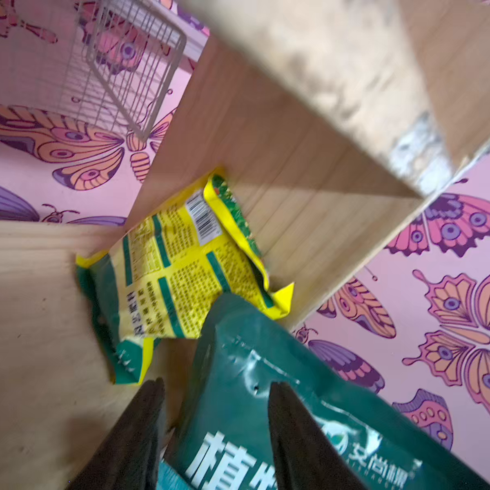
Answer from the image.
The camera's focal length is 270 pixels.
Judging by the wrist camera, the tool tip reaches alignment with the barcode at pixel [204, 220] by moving up.
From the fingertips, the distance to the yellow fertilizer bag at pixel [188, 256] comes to eleven centimetres.
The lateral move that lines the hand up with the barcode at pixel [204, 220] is one centimetre to the left.
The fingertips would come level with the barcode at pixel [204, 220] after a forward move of eleven centimetres.
